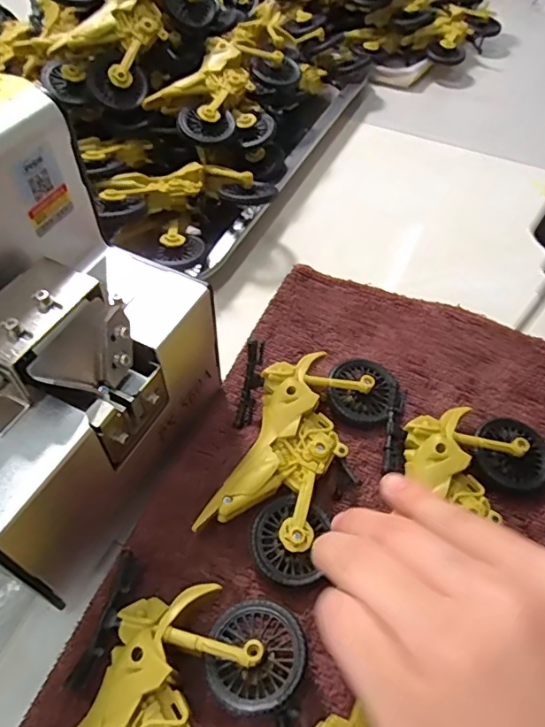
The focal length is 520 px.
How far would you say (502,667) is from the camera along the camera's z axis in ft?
0.40

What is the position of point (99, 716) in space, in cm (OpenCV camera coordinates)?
(-5.9, 12.1, 17.7)

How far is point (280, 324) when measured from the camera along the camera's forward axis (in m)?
0.30

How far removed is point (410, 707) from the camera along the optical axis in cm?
12.7

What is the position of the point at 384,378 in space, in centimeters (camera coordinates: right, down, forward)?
(5.9, 0.8, 27.2)

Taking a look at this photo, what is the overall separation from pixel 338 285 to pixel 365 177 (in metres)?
0.14

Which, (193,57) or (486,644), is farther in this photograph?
(193,57)

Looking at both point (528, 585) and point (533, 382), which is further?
point (533, 382)

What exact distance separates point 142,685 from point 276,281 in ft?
0.76

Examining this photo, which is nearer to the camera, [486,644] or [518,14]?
[486,644]

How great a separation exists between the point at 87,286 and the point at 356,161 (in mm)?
300

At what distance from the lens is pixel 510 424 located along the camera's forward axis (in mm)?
258

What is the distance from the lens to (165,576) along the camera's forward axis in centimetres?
21.6

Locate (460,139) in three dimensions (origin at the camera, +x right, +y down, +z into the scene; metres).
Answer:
(0.160, -0.191, 0.443)

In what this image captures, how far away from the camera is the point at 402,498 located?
0.671ft

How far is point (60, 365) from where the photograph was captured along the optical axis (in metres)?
0.18

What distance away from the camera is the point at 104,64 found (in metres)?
0.33

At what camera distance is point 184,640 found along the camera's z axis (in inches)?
7.40

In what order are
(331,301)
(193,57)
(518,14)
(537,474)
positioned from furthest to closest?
(518,14), (193,57), (331,301), (537,474)

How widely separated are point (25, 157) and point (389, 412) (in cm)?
18.6

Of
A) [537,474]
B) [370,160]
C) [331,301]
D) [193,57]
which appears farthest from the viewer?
[370,160]

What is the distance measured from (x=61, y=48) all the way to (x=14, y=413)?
0.828 feet

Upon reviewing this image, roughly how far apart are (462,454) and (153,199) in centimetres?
22.1
